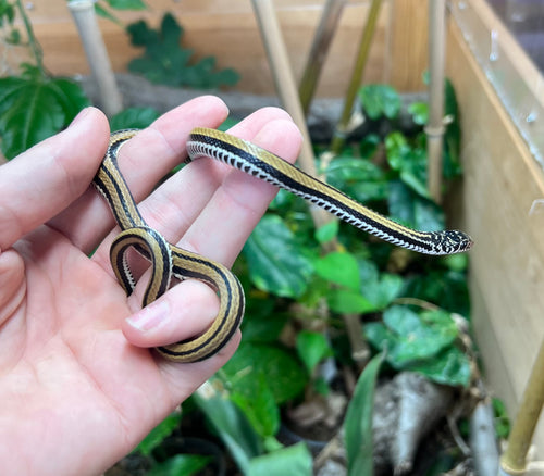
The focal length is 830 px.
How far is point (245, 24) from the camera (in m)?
0.792
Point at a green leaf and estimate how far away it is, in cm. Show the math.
Location: (173, 58)
Endpoints: (127, 32), (231, 85)
Apparent span = √((231 − 127)² + (85 − 32)²) = 117 px
Physical span ≈ 11.0 cm
Distance = focal length × physical span / apparent span = 830 × 11.0 / 117 = 78.0 cm
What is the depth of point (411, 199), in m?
0.667
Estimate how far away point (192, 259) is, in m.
0.427
